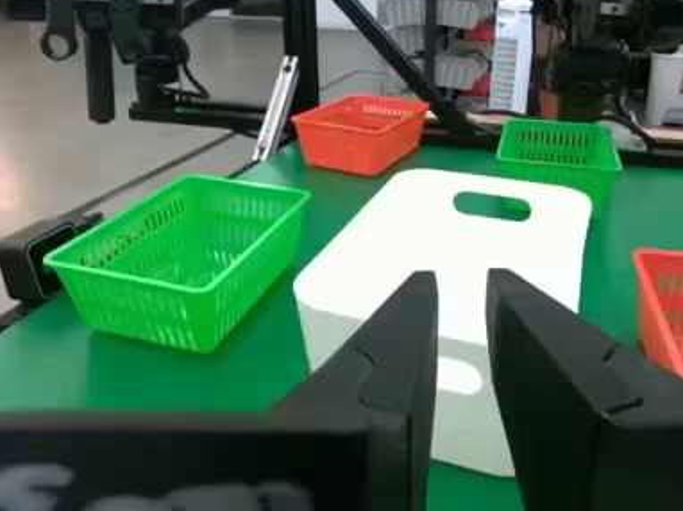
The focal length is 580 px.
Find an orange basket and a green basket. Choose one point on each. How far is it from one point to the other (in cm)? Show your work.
Orange basket: pixel (358, 133), depth ~ 60.9 cm
Green basket: pixel (160, 302), depth ~ 33.9 cm
Offset across the image ~ 15.9 cm
Depth offset = 60.9 - 33.9 = 27.0 cm
Total distance = sqrt(offset across the image**2 + depth offset**2) = sqrt(15.9**2 + 27.0**2) = 31.3 cm
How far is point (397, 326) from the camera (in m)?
0.08
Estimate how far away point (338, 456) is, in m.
0.04
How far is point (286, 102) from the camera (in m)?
0.73
